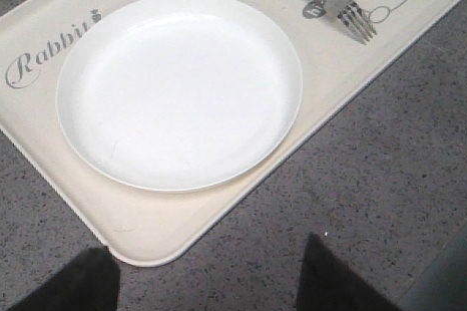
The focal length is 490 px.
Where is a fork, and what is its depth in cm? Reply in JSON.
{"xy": [340, 4], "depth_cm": 41.5}
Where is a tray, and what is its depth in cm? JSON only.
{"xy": [8, 64], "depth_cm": 41.3}
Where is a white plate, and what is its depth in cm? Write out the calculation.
Pixel: (179, 91)
Edge pixels: (57, 104), (302, 80)
Apparent size = sqrt((302 - 57)^2 + (104 - 80)^2) = 246 px
Real size: about 18.4 cm
Depth = focal length * real size / apparent size = 490 * 18.4 / 246 = 36.7 cm
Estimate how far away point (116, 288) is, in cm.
12.0
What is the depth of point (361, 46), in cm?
39.7
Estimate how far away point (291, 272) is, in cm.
31.3
